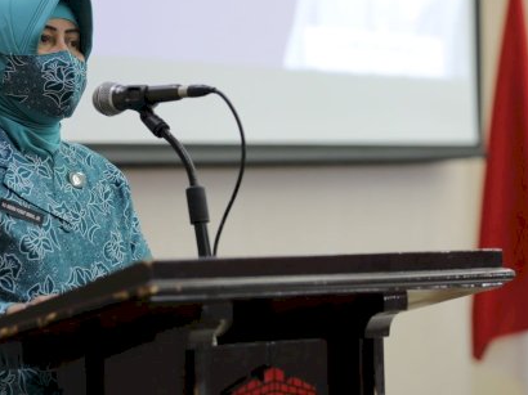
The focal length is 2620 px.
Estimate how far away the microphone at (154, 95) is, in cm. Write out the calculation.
Opposite edges: (92, 93), (215, 92)
Physical size parallel to the image plane: about 20.3 cm
Apparent size = sqrt((215 - 92)^2 + (93 - 92)^2) = 123 px
Depth = focal length * physical size / apparent size = 2620 * 20.3 / 123 = 432.4 cm
